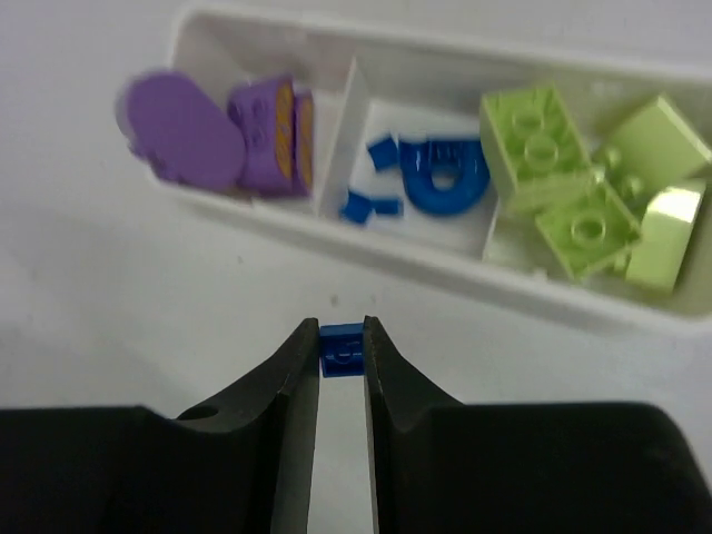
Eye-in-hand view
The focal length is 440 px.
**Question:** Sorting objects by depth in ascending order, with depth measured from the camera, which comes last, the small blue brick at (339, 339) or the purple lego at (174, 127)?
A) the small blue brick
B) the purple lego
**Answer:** B

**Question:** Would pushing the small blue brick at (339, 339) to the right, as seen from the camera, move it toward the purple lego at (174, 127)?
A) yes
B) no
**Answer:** B

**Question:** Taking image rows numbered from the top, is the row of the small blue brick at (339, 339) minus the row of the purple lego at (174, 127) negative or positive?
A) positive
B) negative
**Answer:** A

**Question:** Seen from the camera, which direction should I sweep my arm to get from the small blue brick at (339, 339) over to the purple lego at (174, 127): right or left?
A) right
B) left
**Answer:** B

